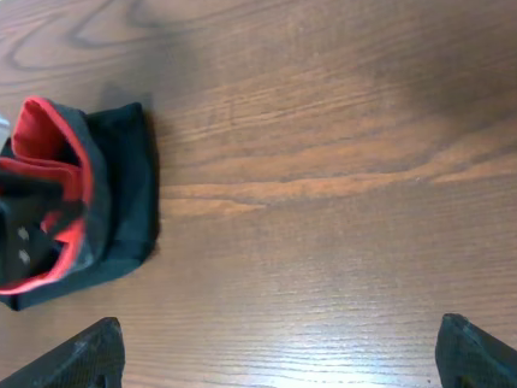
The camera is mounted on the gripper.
Q: how much left or right till im lined up with the black fabric at column 124, row 139
A: 6.3 inches to the left
Q: Would a 20 inches advance of the TCP along its approach vector fall short of the black fabric at column 124, row 139? Return a boolean.
A: false
